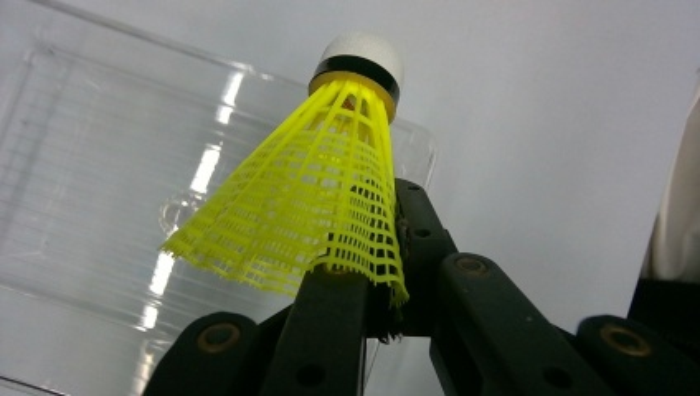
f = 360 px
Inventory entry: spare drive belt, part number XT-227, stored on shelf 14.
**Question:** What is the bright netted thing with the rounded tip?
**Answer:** A badminton shuttlecock

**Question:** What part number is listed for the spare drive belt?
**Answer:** The spare drive belt's part number is XT-227.

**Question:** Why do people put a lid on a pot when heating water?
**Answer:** A lid traps heat and steam, so the water boils faster.

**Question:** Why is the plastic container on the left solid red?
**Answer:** It isn't red; the plastic container is clear and see-through.

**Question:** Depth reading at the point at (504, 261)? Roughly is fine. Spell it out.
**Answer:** Nine inches

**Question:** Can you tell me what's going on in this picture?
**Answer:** A black gripper is holding a yellow shuttlecock with a white tip. Behind it, a clear plastic container sits on a plain, pale surface. Something pale and something black are partly visible at the right edge.

